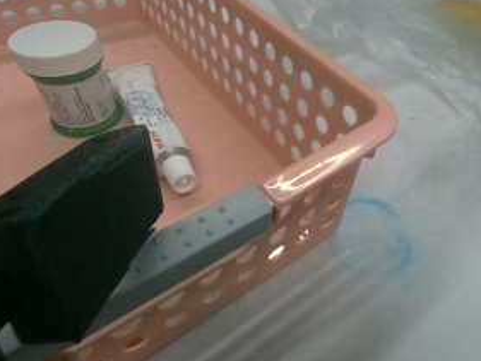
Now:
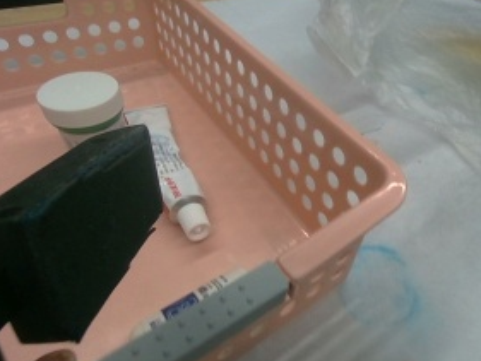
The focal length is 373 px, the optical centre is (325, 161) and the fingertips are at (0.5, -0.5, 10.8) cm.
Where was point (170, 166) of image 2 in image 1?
[154, 119]
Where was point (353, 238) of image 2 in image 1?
[342, 165]
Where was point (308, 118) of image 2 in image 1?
[296, 61]
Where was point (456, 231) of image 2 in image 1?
[449, 185]
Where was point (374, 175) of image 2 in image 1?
[362, 111]
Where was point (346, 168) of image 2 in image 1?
[335, 109]
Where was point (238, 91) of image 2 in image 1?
[224, 42]
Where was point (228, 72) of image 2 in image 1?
[212, 23]
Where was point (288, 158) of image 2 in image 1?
[276, 107]
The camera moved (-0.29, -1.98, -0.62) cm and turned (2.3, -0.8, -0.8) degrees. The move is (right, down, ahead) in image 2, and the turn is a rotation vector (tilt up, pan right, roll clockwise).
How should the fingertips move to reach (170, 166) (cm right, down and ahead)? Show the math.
Match in image 1: (154, 119)
Lens distortion: small
Without the rotation = (154, 119) rotated by (-2.3, 0.8, 0.8) degrees = (161, 132)
Parallax in y = 132 - 166 = -34 px
Pixels from centre = 132 - 161 = -29 px
Depth = (focal length * move down - pixels from centre * move ahead) / parallax = (373 * (-1.98) - (-29) * (-0.62)) / (-34) = (-738.54 - 17.98) / (-34) = -756.52 / (-34) = 22.3 cm
Right of the camera = (x - centre x) * depth / focal length = (170 - 325) * 22.3 / 373 = -9.3 cm
Down from the camera = (y - centre y) * depth / focal length = (166 - 161) * 22.3 / 373 = 0.3 cm
Offset = (right, down, depth) - fingertips = (-9.3, 0.3, 22.3) - (0.5, -0.5, 10.8) = (-9.8, 0.8, 11.5) cm
Would the fingertips close on that exact spot? no
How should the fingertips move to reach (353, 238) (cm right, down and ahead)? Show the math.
Match in image 1: (342, 165)
Lens distortion: small
Without the rotation = (342, 165) rotated by (-2.3, 0.8, 0.8) degrees = (347, 180)
Parallax in y = 180 - 238 = -58 px
Pixels from centre = 180 - 161 = 19 px
Depth = (focal length * move down - pixels from centre * move ahead) / parallax = (373 * (-1.98) - 19 * (-0.62)) / (-58) = (-738.54 - (-11.78)) / (-58) = -726.76 / (-58) = 12.5 cm
Right of the camera = (x - centre x) * depth / focal length = (353 - 325) * 12.5 / 373 = 0.9 cm
Down from the camera = (y - centre y) * depth / focal length = (238 - 161) * 12.5 / 373 = 2.6 cm
Offset = (right, down, depth) - fingertips = (0.9, 2.6, 12.5) - (0.5, -0.5, 10.8) = (0.4, 3.1, 1.7) cm
Would the fingertips close on that exact spot? no
